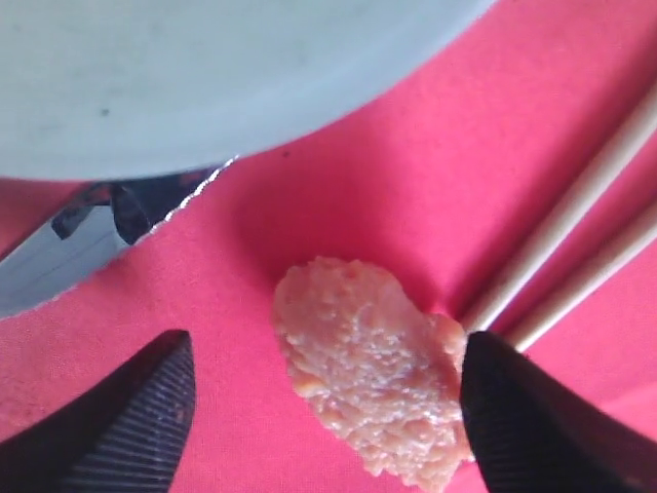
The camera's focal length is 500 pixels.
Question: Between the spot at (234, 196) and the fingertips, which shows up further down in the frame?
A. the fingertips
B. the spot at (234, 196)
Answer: A

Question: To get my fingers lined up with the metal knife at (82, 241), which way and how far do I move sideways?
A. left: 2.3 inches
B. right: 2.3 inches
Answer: A

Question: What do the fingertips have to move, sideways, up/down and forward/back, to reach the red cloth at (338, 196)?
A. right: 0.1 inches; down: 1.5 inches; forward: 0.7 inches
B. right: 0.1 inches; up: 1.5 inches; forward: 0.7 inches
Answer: B

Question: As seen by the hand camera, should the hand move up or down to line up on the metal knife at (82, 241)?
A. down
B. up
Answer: B

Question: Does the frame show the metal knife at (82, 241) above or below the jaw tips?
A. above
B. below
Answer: A

